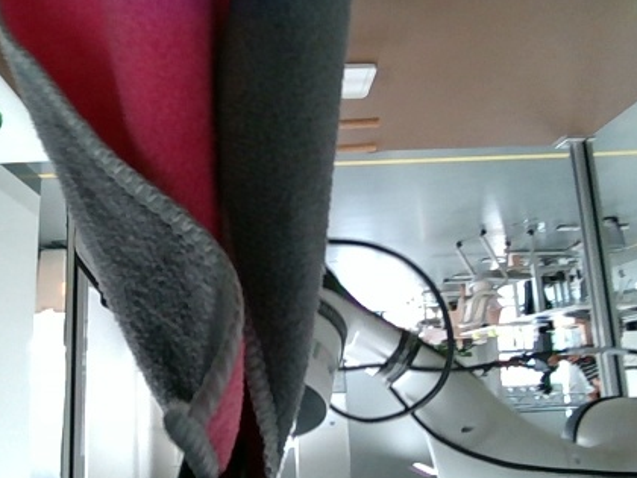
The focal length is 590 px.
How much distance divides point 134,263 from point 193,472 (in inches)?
1.98

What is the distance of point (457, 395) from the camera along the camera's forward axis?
1.897 feet

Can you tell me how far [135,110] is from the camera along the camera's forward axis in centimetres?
13.4

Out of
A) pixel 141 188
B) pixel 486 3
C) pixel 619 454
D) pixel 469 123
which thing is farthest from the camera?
pixel 469 123

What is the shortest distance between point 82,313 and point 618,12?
1.104 meters

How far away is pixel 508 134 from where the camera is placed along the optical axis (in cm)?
135.6

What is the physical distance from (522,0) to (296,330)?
33.81 inches

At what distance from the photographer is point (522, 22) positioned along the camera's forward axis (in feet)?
3.034

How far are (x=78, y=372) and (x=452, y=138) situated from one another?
37.67 inches

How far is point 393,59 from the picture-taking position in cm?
99.8

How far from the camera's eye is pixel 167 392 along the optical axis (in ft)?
0.445

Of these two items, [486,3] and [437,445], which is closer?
[437,445]

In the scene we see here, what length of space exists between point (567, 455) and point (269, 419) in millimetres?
503

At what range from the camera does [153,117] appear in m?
0.135

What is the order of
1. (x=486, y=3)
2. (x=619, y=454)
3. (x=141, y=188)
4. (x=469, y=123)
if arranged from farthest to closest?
(x=469, y=123) > (x=486, y=3) > (x=619, y=454) > (x=141, y=188)

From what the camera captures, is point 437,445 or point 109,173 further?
point 437,445

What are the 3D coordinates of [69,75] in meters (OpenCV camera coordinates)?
(-0.059, -0.039, 0.133)

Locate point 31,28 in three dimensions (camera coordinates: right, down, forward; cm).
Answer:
(-6.7, -4.9, 13.2)

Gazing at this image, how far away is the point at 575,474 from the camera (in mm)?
541

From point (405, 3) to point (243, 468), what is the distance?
823 millimetres

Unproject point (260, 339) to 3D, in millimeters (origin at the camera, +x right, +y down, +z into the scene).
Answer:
(-15, 25, 148)

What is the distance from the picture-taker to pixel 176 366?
135 millimetres

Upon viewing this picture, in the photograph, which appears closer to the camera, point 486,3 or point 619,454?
point 619,454
